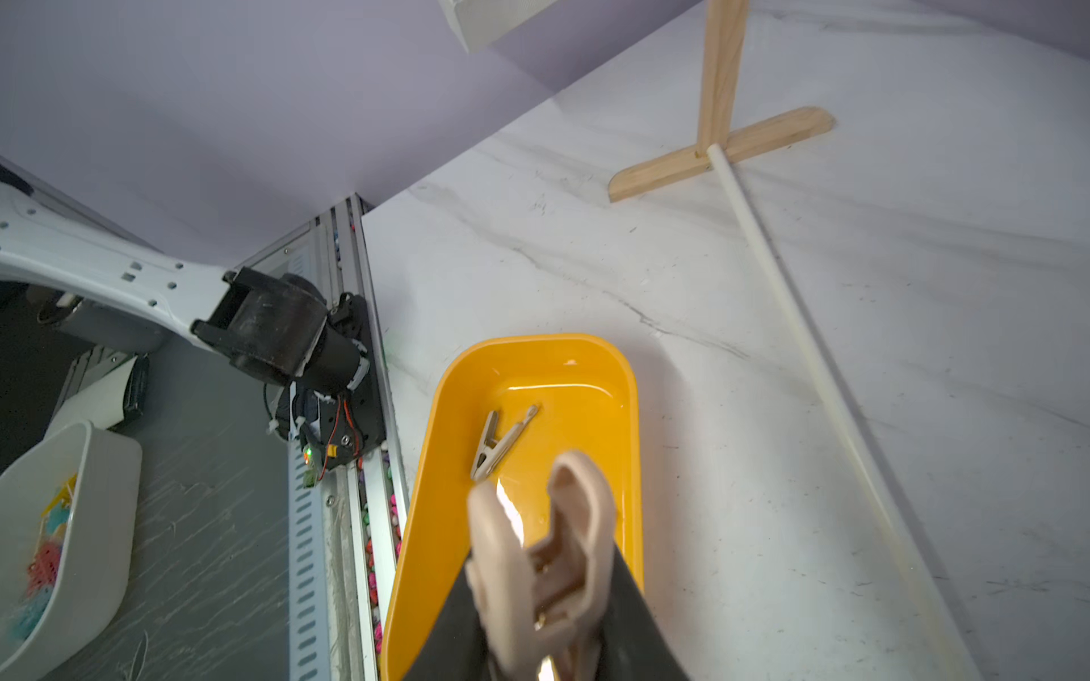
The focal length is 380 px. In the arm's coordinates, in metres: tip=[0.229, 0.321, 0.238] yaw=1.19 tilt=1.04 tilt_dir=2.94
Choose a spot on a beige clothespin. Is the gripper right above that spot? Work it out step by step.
Beige clothespin: pixel (549, 543)
Spot straight below the gripper: (541, 550)
Error right in the image ≈ 0.005 m
Error up in the image ≈ 0.001 m
Image right, in the arm's axes = (cos(yaw), sin(yaw)) = (cos(1.19), sin(1.19)) = (0.372, 0.928)
Image up, in the arm's axes = (-sin(yaw), cos(yaw)) = (-0.928, 0.372)
Move = error right · image right + error up · image up = 0.005 · (0.372, 0.928) + 0.001 · (-0.928, 0.372) = (0.001, 0.005) m
Target = tip + move = (0.229, 0.321) + (0.001, 0.005) = (0.230, 0.326) m
Length of the move = √(0.001² + 0.005²) = 0.005 m
Lined up (within 0.02 m)? 0.005 < 0.02, so yes
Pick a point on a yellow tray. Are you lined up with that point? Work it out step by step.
Yellow tray: pixel (529, 340)
Spot straight below the gripper: (541, 550)
Error right in the image ≈ -0.056 m
Error up in the image ≈ 0.152 m
Image right, in the arm's axes = (cos(yaw), sin(yaw)) = (cos(1.19), sin(1.19)) = (0.372, 0.928)
Image up, in the arm's axes = (-sin(yaw), cos(yaw)) = (-0.928, 0.372)
Move = error right · image right + error up · image up = -0.056 · (0.372, 0.928) + 0.152 · (-0.928, 0.372) = (-0.162, 0.005) m
Target = tip + move = (0.229, 0.321) + (-0.162, 0.005) = (0.067, 0.326) m
Length of the move = √((-0.162)² + 0.005²) = 0.162 m
Lined up (within 0.02 m)? 0.162 ≥ 0.02, so no
